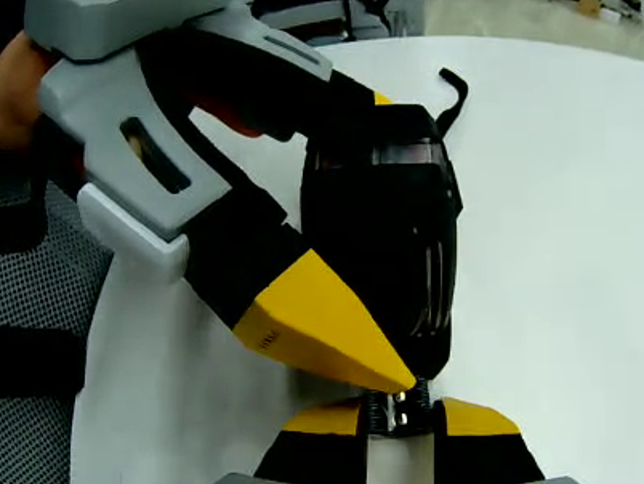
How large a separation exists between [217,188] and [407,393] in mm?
92

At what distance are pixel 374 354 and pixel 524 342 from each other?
3.41 inches

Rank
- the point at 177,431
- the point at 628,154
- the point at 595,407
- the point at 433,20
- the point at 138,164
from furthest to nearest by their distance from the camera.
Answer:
1. the point at 433,20
2. the point at 628,154
3. the point at 177,431
4. the point at 595,407
5. the point at 138,164

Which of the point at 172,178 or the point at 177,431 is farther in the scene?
the point at 177,431

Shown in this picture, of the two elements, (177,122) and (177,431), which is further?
(177,431)

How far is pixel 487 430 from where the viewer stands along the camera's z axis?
7.1 centimetres

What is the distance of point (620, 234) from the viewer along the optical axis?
0.138 metres

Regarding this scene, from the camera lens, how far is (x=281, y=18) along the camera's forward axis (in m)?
0.774

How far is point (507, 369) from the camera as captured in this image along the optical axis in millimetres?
121

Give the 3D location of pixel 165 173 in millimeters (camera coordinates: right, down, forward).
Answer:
(-42, -17, 83)

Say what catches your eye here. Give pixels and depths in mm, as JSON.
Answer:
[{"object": "tape measure", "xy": [390, 210], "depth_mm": 82}]

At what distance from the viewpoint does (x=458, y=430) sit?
7.5 centimetres

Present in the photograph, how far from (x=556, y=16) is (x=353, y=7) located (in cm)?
273.4

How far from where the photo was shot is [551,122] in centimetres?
20.3

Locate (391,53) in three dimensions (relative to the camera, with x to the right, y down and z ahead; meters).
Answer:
(0.067, -0.205, 0.323)

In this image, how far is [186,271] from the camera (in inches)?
3.28

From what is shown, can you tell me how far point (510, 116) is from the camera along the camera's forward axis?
215 mm

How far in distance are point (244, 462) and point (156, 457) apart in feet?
0.171
